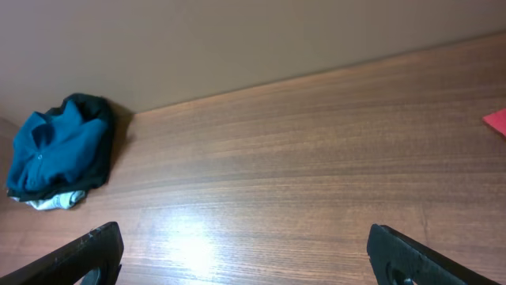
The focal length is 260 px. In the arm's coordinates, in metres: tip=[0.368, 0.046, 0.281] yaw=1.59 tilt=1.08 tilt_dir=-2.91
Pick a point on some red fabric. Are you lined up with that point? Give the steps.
Red fabric: at (496, 119)
Going straight down, the gripper lands: below the image
Error right in the image ≈ 0.252 m
Error up in the image ≈ 0.203 m
Image right, in the arm's axes = (cos(yaw), sin(yaw)) = (cos(1.59), sin(1.59)) = (-0.019, 1.000)
Image up, in the arm's axes = (-sin(yaw), cos(yaw)) = (-1.000, -0.019)
Move = error right × image right + error up × image up = 0.252 × (-0.019, 1.000) + 0.203 × (-1.000, -0.019) = (-0.208, 0.248) m
Goal = tip + move = (0.368, 0.046) + (-0.208, 0.248) = (0.160, 0.294) m
Length of the move = √((-0.208)² + 0.248²) = 0.324 m
Lined up (within 0.02 m)? 0.324 ≥ 0.02, so no
